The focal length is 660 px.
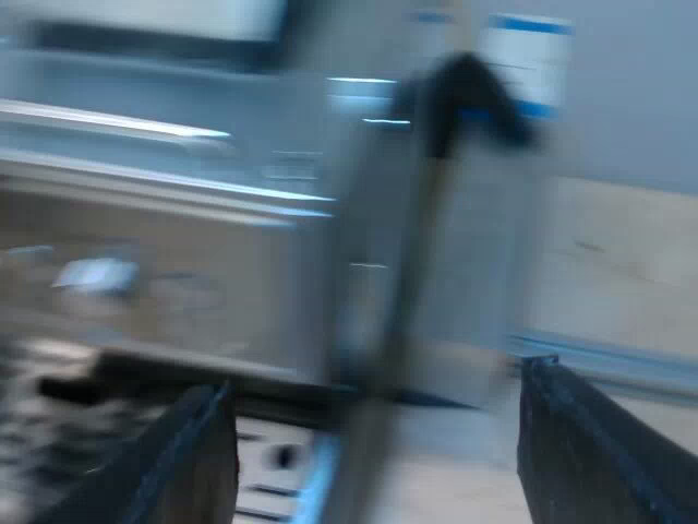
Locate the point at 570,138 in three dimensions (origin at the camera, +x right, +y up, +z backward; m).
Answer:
(0.219, 0.141, -0.693)

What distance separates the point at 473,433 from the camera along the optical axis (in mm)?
503

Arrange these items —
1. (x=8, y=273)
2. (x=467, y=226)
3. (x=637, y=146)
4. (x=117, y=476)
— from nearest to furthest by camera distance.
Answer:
(x=117, y=476) → (x=8, y=273) → (x=467, y=226) → (x=637, y=146)

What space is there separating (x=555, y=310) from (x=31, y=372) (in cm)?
41.8

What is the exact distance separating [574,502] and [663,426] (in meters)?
0.460

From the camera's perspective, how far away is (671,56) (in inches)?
24.21

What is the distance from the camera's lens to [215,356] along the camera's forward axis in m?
0.451

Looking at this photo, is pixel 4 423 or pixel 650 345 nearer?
pixel 4 423

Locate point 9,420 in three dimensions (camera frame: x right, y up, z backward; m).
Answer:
(-0.236, -0.099, -0.454)

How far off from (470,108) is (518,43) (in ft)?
0.235

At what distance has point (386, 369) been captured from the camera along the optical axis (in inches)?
18.41

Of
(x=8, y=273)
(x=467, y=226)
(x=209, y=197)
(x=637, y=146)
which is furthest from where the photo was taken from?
(x=637, y=146)

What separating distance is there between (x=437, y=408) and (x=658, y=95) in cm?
37.8

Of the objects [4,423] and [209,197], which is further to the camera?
[4,423]

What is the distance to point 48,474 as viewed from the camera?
42.8 cm

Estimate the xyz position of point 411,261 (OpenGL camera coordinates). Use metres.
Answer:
(0.041, 0.010, -0.518)

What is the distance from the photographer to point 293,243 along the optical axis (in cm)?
35.5

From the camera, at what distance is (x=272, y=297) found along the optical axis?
395mm

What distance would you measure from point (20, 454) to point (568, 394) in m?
0.433

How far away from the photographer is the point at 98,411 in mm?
459

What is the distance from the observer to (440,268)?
51.1 cm

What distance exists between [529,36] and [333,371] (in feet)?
1.216

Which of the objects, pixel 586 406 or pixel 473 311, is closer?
pixel 586 406
